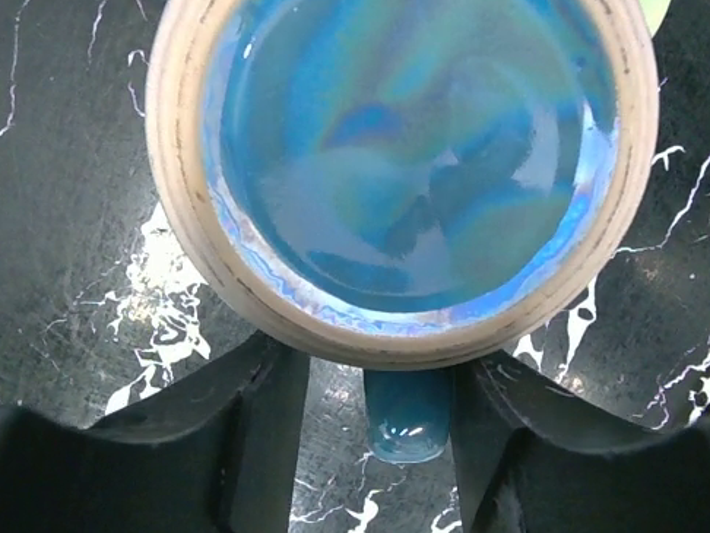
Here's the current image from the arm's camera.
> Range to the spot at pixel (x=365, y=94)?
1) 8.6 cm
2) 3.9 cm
1)
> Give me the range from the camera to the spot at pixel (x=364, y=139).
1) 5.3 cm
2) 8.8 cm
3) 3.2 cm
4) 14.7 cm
2)
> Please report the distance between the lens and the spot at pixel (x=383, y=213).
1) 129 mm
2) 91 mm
2)
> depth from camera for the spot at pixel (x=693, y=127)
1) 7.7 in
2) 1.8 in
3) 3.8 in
1)
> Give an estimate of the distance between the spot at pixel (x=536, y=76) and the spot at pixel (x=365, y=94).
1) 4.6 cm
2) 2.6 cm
2)
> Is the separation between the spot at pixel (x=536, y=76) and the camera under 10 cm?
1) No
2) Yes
2)
